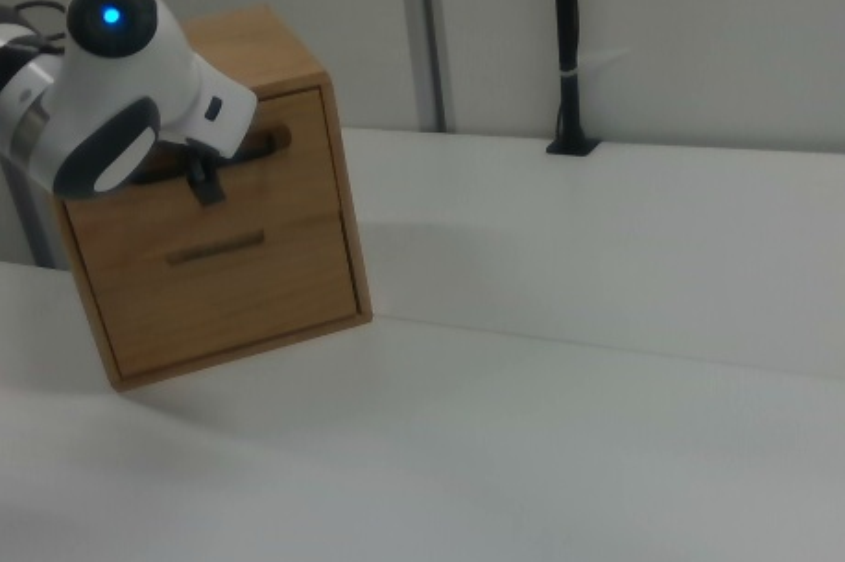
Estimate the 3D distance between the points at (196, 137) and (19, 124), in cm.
16.6
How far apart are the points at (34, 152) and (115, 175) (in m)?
0.070
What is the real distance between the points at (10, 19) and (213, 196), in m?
0.287
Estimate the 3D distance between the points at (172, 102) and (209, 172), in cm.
14.0
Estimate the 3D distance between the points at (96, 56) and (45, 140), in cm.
8.4
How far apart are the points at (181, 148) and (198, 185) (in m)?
0.042
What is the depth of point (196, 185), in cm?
112.1
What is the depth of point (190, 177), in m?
1.115
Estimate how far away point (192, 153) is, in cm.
112.1
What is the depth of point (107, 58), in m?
0.873
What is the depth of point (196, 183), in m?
1.118
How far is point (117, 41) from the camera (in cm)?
87.3
